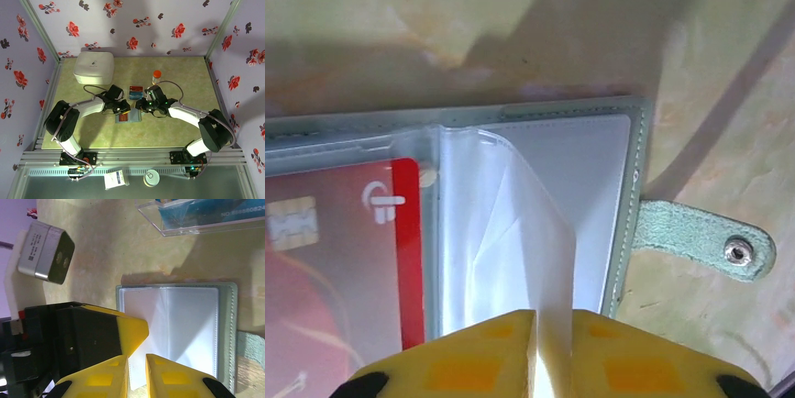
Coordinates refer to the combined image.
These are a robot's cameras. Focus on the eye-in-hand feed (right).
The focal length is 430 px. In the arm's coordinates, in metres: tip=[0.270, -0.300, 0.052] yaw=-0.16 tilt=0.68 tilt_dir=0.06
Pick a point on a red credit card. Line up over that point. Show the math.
Red credit card: at (304, 258)
Spot straight below the gripper: (485, 249)
Offset right in the image ≈ -0.042 m
Offset up in the image ≈ 0.013 m (as if seen from straight overhead; perspective puts the point's pixel below the landing spot)
Image right, in the arm's axes = (cos(yaw), sin(yaw)) = (cos(-0.16), sin(-0.16)) = (0.987, -0.159)
Image up, in the arm's axes = (-sin(yaw), cos(yaw)) = (0.159, 0.987)
Move = offset right × image right + offset up × image up = -0.042 × (0.987, -0.159) + 0.013 × (0.159, 0.987) = (-0.039, 0.020) m
Goal = tip + move = (0.270, -0.300) + (-0.039, 0.020) = (0.231, -0.280) m
Distance to move = √((-0.039)² + 0.020²) = 0.044 m
Lined up before the move (within 0.02 m)? 0.044 ≥ 0.02, so no
